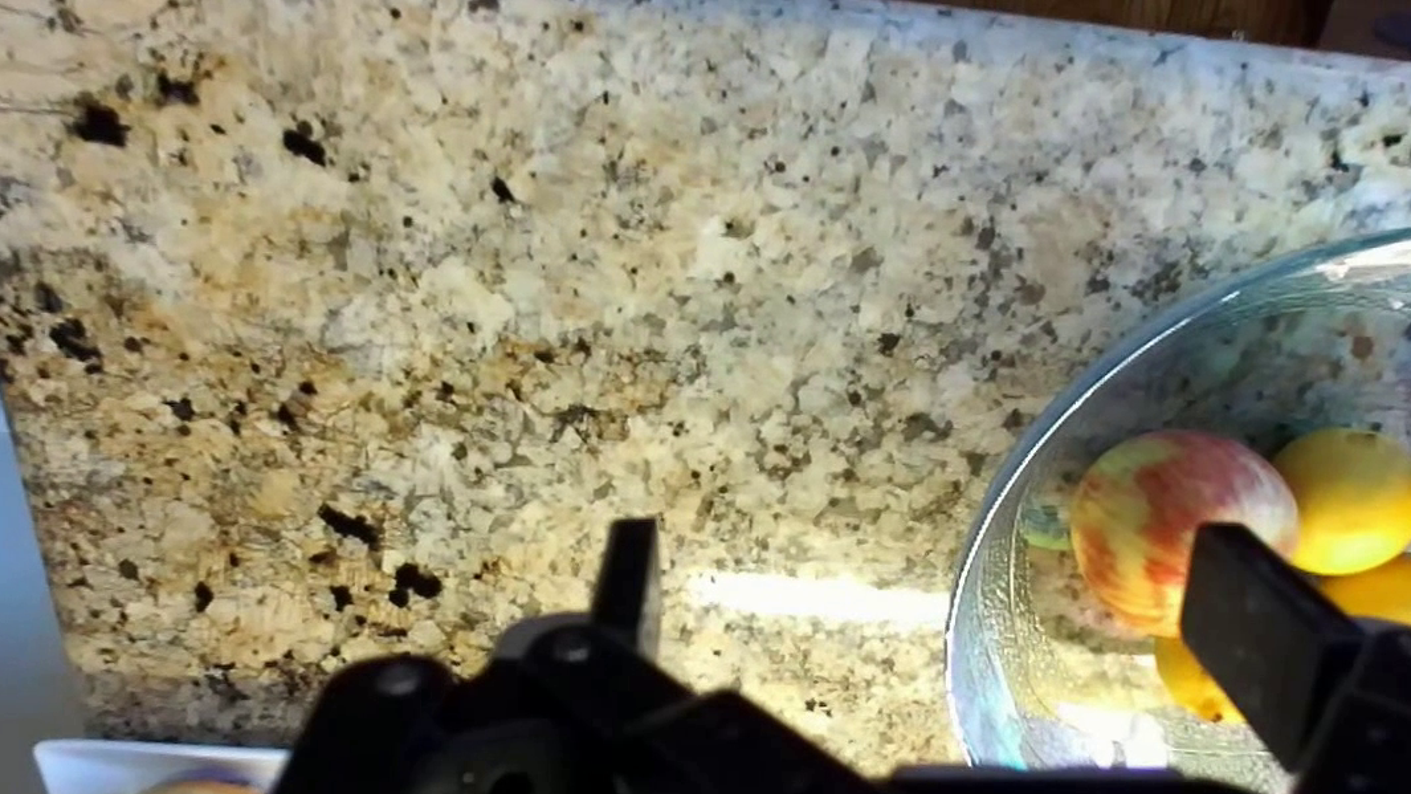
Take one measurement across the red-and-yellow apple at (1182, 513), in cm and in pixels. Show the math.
Physical size ≈ 7.9 cm
Edges: (1087, 584), (1260, 457)
Size in the image = √((1260 - 1087)² + (584 - 457)²) = 215 px
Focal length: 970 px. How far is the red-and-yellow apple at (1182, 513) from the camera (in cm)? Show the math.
Distance from the camera = focal length × physical size / size in the image = 970 × 7.9 / 215 = 35.6 cm
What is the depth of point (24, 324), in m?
0.42
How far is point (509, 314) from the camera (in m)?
0.41
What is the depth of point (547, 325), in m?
0.41
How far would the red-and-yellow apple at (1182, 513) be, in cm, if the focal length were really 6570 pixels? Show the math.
Distance from the camera = focal length × physical size / size in the image = 6570 × 7.9 / 215 = 241.4 cm
